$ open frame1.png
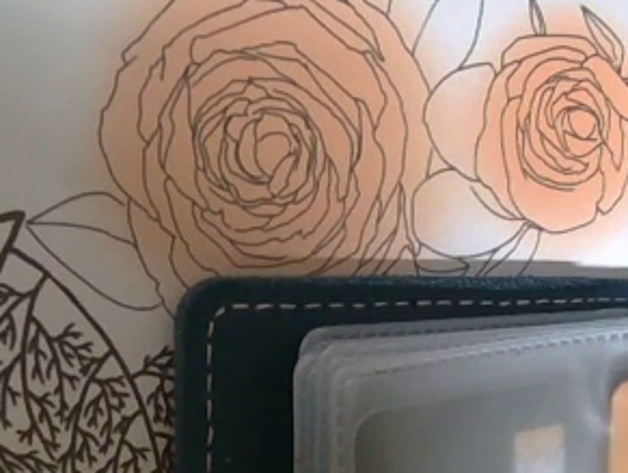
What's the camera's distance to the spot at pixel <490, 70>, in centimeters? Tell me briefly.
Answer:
The depth of the spot at pixel <490, 70> is 11.0 cm.
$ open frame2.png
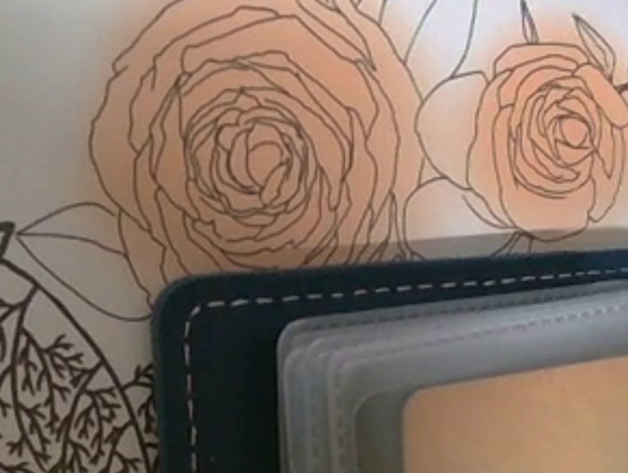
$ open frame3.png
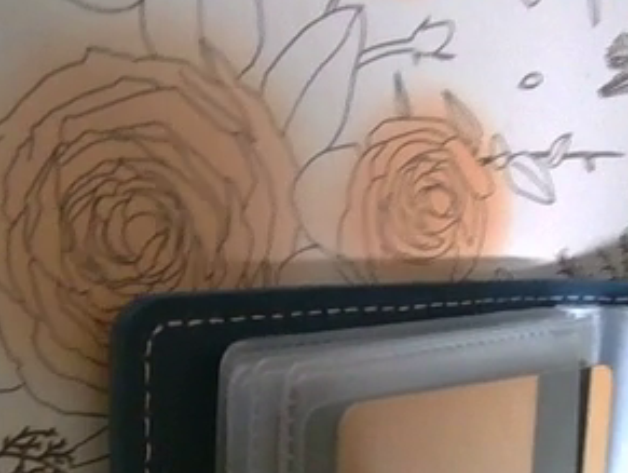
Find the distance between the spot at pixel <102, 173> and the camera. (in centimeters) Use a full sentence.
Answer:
Along the camera's viewing axis, the spot at pixel <102, 173> is 9.3 cm out.
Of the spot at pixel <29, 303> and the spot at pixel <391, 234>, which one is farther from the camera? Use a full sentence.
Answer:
Of the pair the spot at pixel <391, 234> and the spot at pixel <29, 303>, the one farther out is the spot at pixel <391, 234>.
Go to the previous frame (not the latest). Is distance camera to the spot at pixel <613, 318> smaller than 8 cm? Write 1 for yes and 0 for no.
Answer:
0
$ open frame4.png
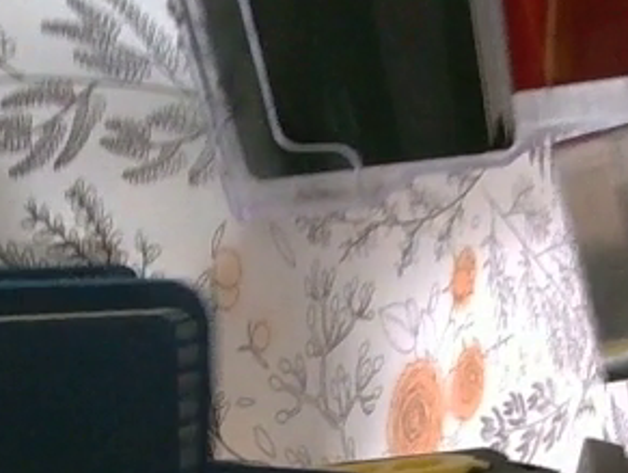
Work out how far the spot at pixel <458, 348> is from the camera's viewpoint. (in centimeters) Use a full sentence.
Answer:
From the lens, the spot at pixel <458, 348> is about 29.3 cm away.
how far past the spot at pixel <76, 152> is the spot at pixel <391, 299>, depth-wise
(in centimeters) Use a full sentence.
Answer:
The depth of the spot at pixel <391, 299> exceeds that of the spot at pixel <76, 152> by 9.9 cm.
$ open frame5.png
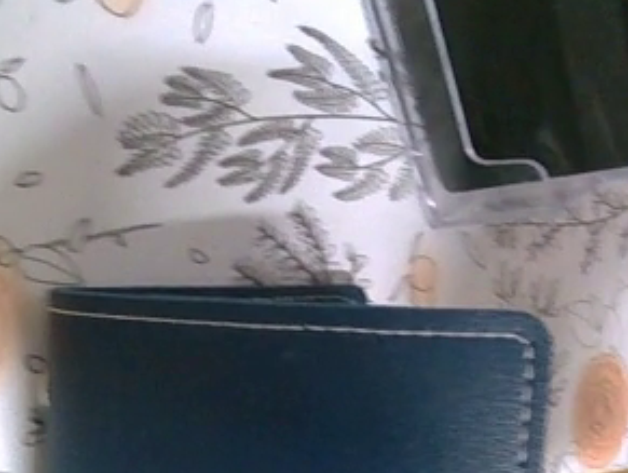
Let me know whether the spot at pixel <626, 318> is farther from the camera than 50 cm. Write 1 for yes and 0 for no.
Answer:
0
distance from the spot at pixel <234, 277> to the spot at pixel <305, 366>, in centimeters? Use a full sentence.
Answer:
As the crow flies, the spot at pixel <234, 277> to the spot at pixel <305, 366> is 5.3 cm.
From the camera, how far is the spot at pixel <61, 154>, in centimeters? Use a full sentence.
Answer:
Measured from the camera, the spot at pixel <61, 154> is 14.1 cm away.
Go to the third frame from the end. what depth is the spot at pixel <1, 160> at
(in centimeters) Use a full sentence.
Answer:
Measured from the camera, the spot at pixel <1, 160> is 8.7 cm away.
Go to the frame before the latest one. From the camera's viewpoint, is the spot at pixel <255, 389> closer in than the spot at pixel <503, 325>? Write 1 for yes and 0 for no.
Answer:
1
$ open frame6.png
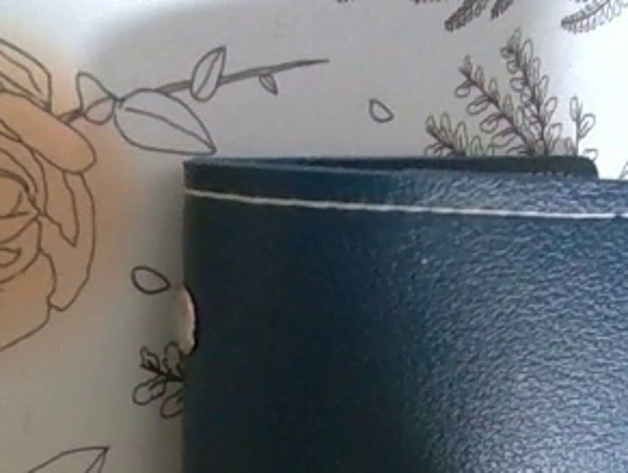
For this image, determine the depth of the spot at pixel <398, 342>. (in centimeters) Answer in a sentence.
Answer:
The camera's distance to the spot at pixel <398, 342> comes out to 8.1 cm.
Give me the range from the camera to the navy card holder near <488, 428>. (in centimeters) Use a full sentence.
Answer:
In camera coordinates, the navy card holder near <488, 428> has a depth of 8.5 cm.
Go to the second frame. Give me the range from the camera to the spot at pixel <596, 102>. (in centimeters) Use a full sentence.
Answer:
In camera coordinates, the spot at pixel <596, 102> has a depth of 11.8 cm.
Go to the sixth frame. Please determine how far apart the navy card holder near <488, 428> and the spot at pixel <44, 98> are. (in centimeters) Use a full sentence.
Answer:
Going straight from the navy card holder near <488, 428> to the spot at pixel <44, 98> covers 5.5 cm.
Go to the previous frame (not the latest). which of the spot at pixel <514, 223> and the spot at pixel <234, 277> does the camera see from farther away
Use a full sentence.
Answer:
Checking the spot at pixel <514, 223> against the spot at pixel <234, 277>, the farther from the camera turns out to be the spot at pixel <514, 223>.
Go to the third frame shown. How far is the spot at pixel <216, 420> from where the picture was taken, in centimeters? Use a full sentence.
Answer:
The camera is separated from the spot at pixel <216, 420> by 9.1 cm.
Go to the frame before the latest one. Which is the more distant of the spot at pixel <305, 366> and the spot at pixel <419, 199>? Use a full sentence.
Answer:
Of the two, the spot at pixel <305, 366> and the spot at pixel <419, 199>, the farther is the spot at pixel <419, 199>.
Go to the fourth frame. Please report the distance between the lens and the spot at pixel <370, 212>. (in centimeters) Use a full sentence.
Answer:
The estimated depth of the spot at pixel <370, 212> from the camera is 24.1 cm.
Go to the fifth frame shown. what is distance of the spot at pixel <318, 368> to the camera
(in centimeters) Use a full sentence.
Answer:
The spot at pixel <318, 368> is at a depth of 11.7 cm.
